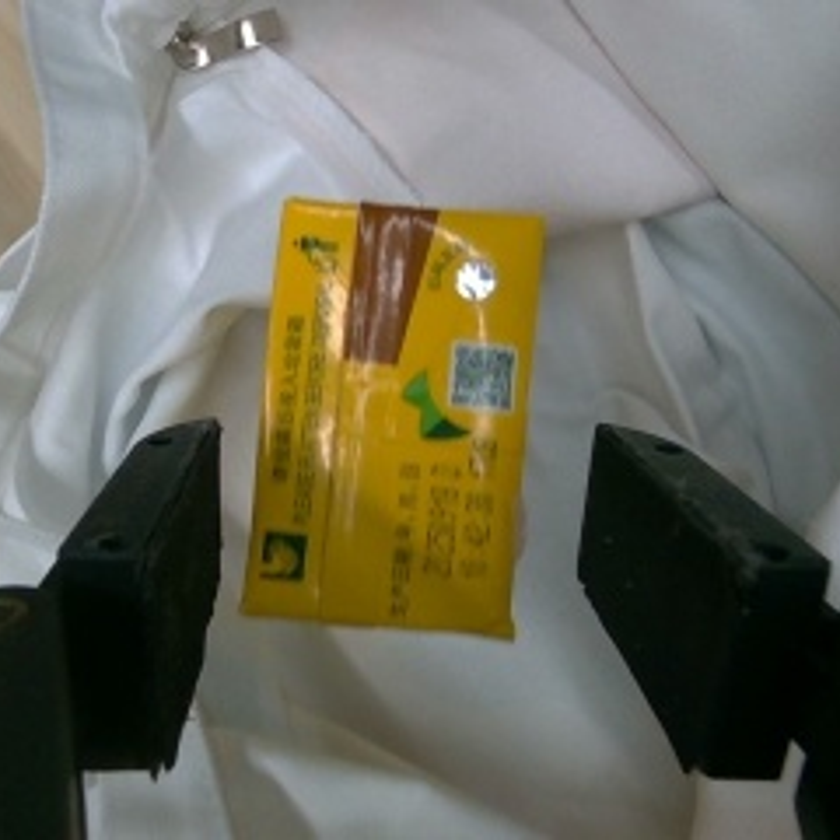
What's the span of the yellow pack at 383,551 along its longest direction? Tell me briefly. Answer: around 6.1 cm
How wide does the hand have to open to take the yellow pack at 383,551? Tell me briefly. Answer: 3.7 cm wide.
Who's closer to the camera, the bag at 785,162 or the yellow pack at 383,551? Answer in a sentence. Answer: That's the yellow pack.
